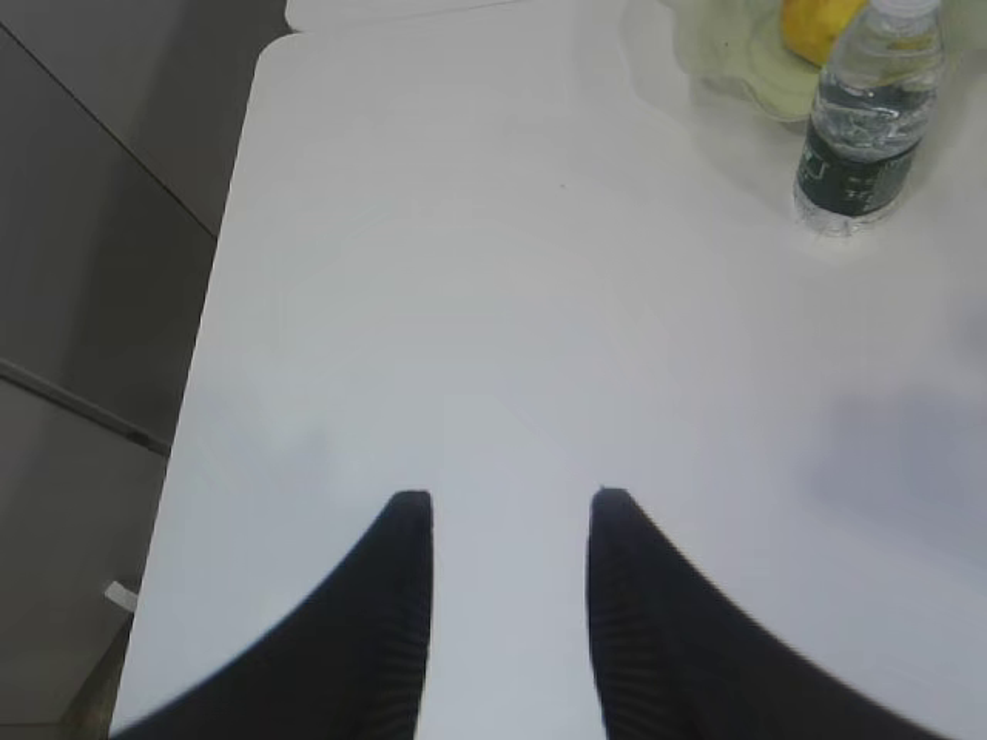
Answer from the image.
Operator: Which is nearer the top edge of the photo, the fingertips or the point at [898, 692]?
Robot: The fingertips are nearer the top of the photo than the point at [898, 692].
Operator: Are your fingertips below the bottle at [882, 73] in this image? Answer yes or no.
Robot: Yes.
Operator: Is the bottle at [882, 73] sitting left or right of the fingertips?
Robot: The answer is right.
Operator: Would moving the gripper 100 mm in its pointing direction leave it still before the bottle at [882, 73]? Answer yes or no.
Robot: Yes
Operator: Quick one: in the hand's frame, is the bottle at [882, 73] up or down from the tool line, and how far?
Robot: Shift 62 mm up.
